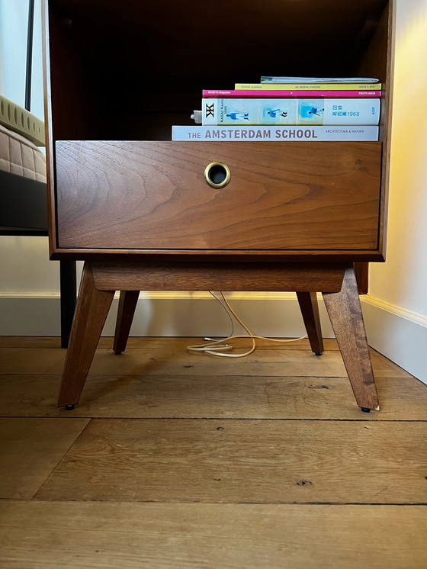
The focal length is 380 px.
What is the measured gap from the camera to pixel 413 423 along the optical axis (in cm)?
59

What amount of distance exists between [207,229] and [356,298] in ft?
0.88

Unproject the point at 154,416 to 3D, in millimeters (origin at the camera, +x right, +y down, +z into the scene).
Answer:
(-96, 213, 619)

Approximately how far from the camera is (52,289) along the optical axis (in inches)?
47.6

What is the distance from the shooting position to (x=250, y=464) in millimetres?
477

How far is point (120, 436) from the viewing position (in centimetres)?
55

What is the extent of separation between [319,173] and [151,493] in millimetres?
488

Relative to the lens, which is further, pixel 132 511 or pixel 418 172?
pixel 418 172

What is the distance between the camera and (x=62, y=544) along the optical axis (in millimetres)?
348

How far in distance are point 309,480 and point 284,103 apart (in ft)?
1.75

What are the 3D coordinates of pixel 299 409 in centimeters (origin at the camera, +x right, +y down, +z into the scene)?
(14, 21, 65)

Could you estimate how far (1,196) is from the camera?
0.71 m

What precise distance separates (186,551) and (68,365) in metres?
0.38

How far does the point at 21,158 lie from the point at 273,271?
0.59 metres

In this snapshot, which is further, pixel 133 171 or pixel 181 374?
pixel 181 374

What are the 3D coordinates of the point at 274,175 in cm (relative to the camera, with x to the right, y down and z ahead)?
(9, -17, 58)

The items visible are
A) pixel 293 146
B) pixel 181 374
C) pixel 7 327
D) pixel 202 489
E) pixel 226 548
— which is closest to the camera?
pixel 226 548

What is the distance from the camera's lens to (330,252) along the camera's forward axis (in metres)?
0.60

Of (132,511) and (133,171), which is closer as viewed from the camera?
(132,511)

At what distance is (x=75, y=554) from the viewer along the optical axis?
336 millimetres

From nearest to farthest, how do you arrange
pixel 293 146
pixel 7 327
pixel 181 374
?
pixel 293 146, pixel 181 374, pixel 7 327

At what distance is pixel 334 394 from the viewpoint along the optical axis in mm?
712

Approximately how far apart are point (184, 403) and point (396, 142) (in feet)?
2.63
